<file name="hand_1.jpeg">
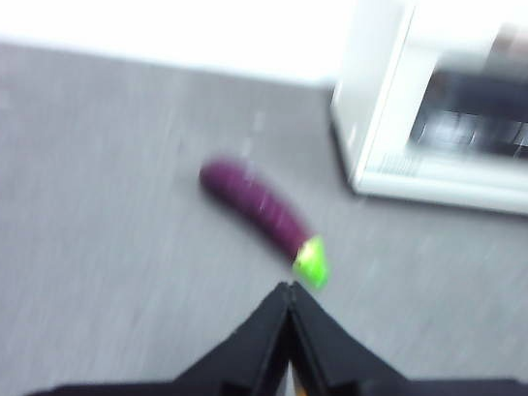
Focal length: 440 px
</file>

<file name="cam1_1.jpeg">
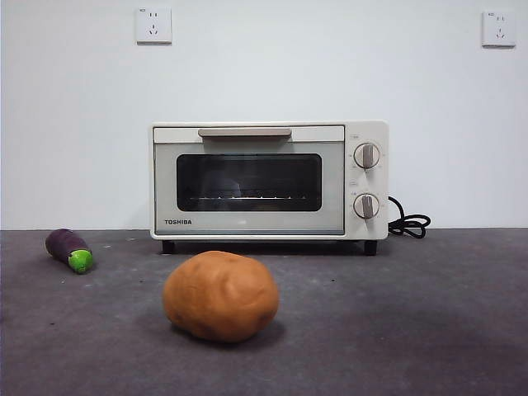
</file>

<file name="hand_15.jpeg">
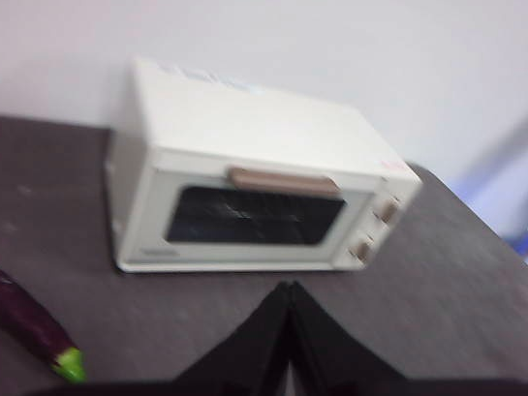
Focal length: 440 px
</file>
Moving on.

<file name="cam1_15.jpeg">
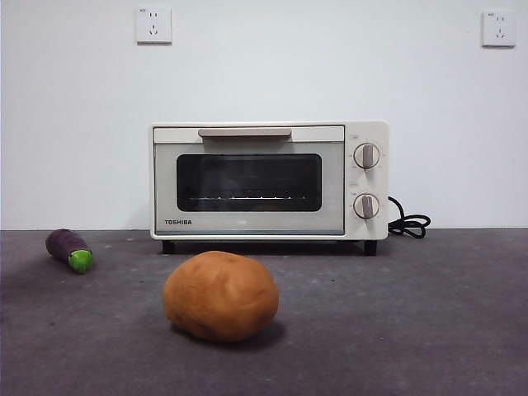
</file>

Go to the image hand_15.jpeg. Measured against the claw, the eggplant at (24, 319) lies left.
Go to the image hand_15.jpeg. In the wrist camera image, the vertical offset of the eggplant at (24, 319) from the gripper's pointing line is 16.7 centimeters down.
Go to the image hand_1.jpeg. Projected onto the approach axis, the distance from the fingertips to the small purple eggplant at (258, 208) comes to 24.8 centimeters.
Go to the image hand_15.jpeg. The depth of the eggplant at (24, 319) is 40.6 centimeters.
